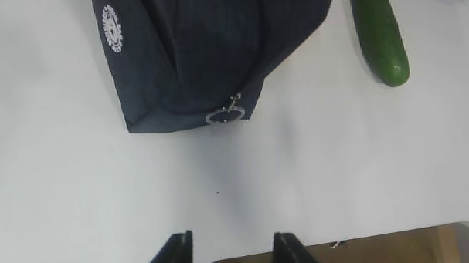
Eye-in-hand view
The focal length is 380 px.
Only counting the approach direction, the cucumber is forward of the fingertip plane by 14.1 inches.
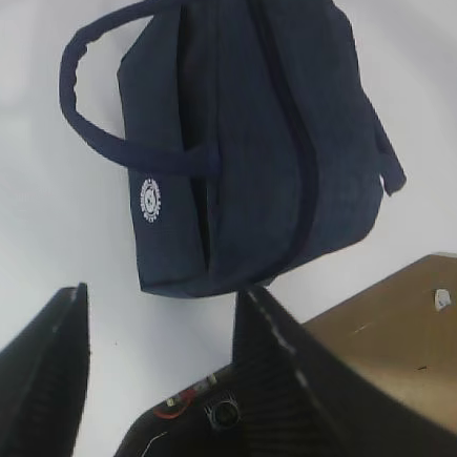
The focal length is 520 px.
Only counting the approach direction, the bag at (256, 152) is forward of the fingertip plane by 7.0 inches.
